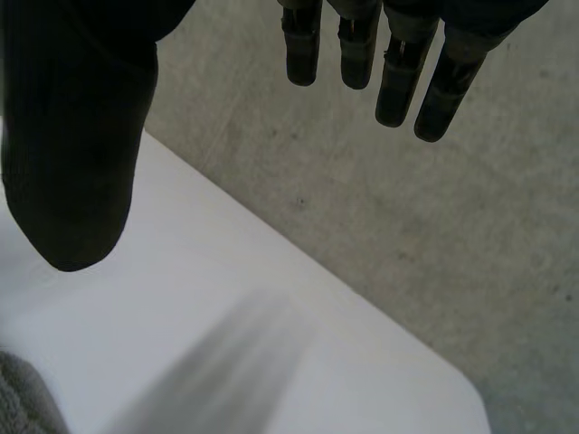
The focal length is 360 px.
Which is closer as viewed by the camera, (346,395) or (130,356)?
(130,356)

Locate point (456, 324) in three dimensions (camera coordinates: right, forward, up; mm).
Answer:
(293, 609, -190)

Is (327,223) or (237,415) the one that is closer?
(237,415)

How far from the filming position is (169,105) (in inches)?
27.95

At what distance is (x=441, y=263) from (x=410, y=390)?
0.698 feet

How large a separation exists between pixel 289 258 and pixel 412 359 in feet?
0.845

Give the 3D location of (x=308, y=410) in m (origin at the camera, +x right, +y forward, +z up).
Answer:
(0.023, 0.371, -0.205)

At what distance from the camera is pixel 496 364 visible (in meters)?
0.600

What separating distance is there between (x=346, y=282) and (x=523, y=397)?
34.9 centimetres

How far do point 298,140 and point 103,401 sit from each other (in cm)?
48.3

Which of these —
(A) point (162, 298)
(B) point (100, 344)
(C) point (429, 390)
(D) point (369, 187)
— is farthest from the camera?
(D) point (369, 187)

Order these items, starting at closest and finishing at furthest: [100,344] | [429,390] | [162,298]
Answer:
[100,344] → [162,298] → [429,390]

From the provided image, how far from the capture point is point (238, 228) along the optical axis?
618 millimetres

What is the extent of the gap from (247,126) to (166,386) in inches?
18.56

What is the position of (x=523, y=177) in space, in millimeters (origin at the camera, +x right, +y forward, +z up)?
(357, 532, 55)

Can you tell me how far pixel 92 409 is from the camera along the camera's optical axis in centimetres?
27.3

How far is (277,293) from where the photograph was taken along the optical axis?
52.9 centimetres

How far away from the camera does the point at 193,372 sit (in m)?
0.344

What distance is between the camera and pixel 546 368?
1.887ft

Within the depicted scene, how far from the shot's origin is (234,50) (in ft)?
2.106

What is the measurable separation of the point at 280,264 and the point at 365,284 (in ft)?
0.551

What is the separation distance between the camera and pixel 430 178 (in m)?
0.576

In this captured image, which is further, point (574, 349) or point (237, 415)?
point (574, 349)
